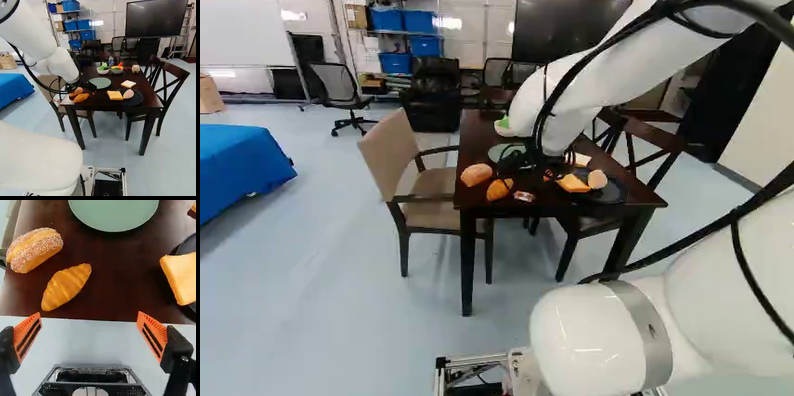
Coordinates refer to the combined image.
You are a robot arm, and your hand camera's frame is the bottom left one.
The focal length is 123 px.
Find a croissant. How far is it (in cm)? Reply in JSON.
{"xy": [66, 287], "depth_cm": 25.2}
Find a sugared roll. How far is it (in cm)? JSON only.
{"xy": [35, 250], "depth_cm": 26.2}
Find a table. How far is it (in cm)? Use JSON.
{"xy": [112, 275], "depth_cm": 30.1}
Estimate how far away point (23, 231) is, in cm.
33.3
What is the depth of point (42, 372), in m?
0.914
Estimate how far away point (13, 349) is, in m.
0.116
